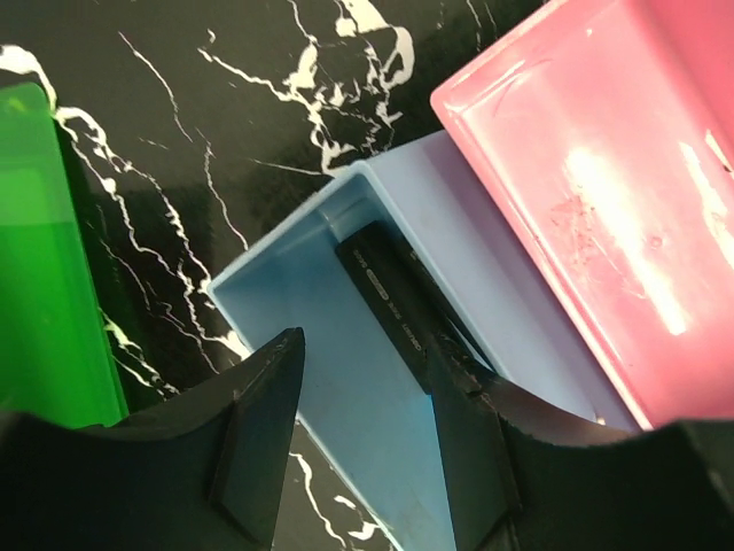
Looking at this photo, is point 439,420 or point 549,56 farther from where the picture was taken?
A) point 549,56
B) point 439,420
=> A
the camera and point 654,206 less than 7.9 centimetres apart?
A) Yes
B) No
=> B
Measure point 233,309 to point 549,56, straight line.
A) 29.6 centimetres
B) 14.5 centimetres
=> B
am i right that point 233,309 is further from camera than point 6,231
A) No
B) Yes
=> A
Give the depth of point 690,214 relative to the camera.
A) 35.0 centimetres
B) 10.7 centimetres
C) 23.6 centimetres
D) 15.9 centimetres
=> D
